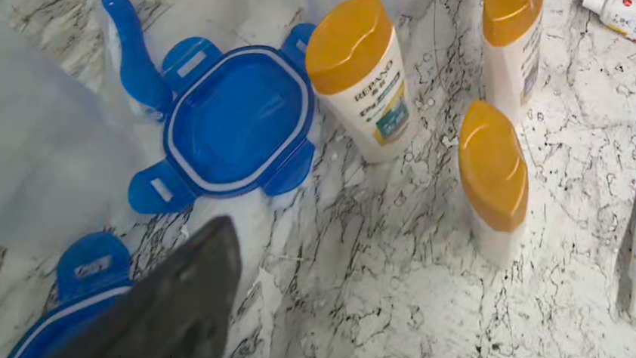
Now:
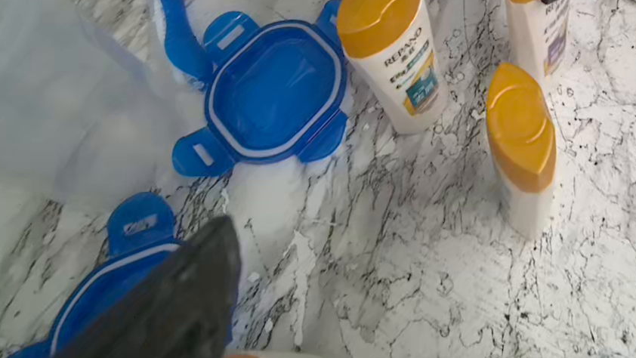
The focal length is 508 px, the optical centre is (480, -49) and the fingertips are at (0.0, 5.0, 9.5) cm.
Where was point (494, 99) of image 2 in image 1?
[467, 137]
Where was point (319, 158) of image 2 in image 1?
[286, 191]
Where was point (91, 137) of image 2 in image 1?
[37, 175]
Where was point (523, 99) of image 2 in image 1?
[496, 137]
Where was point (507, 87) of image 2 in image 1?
[480, 126]
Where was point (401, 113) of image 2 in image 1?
[370, 143]
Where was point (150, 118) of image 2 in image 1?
[104, 152]
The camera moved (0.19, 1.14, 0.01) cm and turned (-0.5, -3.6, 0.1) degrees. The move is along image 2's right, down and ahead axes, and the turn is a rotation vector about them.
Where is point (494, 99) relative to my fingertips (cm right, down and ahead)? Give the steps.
In image 1: (467, 137)
Lens distortion: small
Without the rotation = (467, 137) rotated by (0.5, 3.6, -0.1) degrees = (499, 132)
Disparity in y = 132 - 99 = 33 px
Pixels from centre = 132 - (-49) = 181 px
Depth = (focal length * move down - pixels from centre * move ahead) / disparity = (508 * 1.14 - 181 * 0.01) / 33 = (579.12 - 1.81) / 33 = 577.31 / 33 = 17.5 cm
Right of the camera: about 0.5 cm
Down from the camera: about 4.8 cm
From the fingertips = (right, down, depth) - fingertips = (0.5, 4.8, 17.5) - (0.0, 5.0, 9.5) = (0.5, -0.2, 8.0) cm
Between the fingers? no
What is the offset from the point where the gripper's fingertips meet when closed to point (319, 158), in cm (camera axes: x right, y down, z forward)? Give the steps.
In image 1: (286, 191)
Lens distortion: small, but non-square pixels can throw off triangulation
Estimated depth: about 28.1 cm
Right of the camera: about -9.0 cm
Down from the camera: about 10.8 cm
From the fingertips = (right, down, depth) - fingertips = (-9.0, 10.8, 28.1) - (0.0, 5.0, 9.5) = (-9.0, 5.8, 18.6) cm
Between the fingers? no
